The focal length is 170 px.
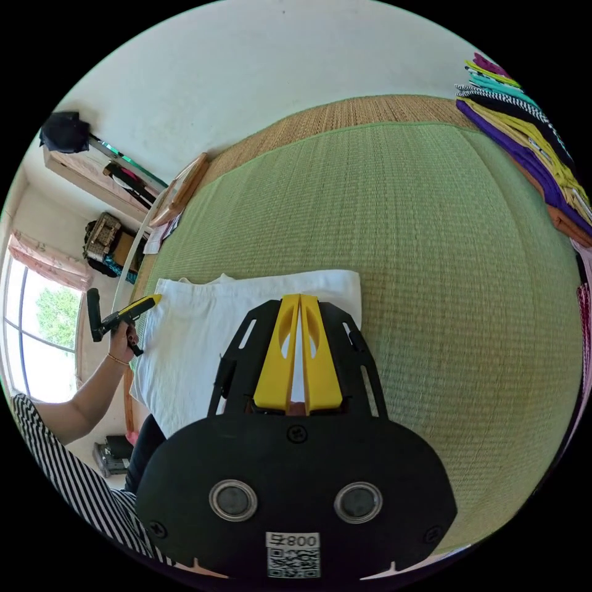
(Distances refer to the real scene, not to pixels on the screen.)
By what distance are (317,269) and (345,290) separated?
1.78 inches

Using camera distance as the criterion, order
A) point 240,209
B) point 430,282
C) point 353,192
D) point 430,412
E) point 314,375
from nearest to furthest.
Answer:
point 314,375
point 430,412
point 430,282
point 353,192
point 240,209

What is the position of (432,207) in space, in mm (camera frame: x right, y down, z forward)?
(155, -109, 146)

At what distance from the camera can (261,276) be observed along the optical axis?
23.3 cm

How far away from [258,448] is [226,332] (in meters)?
0.208

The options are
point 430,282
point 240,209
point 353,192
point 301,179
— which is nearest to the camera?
point 430,282

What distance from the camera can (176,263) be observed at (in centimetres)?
40.9

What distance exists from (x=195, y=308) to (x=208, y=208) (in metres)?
0.299

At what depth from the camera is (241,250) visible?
0.273m

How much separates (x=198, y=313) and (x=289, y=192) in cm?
25.8

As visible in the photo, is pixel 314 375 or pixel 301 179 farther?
pixel 301 179

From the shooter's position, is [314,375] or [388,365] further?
[388,365]

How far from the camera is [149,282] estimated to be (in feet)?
1.694

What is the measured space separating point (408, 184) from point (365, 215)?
0.261ft

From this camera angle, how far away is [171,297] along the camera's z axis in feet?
1.149

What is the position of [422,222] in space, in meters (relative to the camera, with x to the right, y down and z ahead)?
(0.136, -0.087, 0.150)

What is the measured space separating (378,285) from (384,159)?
207 millimetres

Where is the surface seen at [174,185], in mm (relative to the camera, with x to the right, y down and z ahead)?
(-646, -611, 644)

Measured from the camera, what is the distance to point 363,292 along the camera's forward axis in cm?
16.4

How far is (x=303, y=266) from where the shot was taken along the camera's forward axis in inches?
8.09

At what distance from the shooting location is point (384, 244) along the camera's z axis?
0.165 m

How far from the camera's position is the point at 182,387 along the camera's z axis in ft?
0.825

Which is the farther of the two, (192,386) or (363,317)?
(192,386)
